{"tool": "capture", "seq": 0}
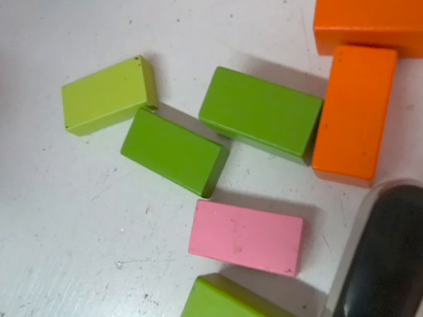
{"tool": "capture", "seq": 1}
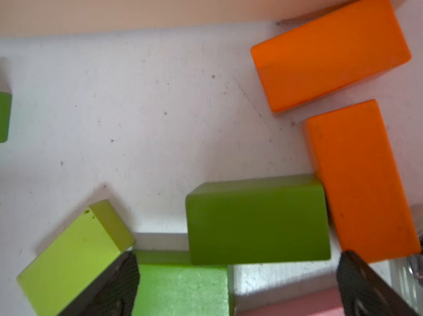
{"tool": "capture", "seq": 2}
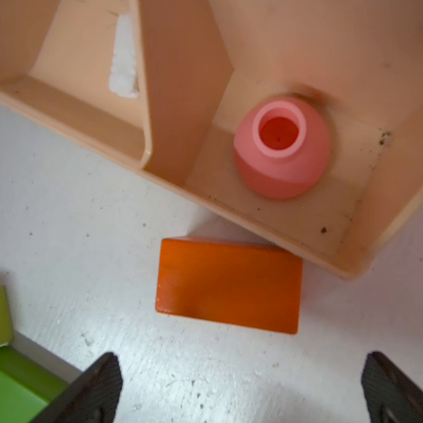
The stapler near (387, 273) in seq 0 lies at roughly 6 in from the camera.
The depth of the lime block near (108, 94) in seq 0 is 9 in.
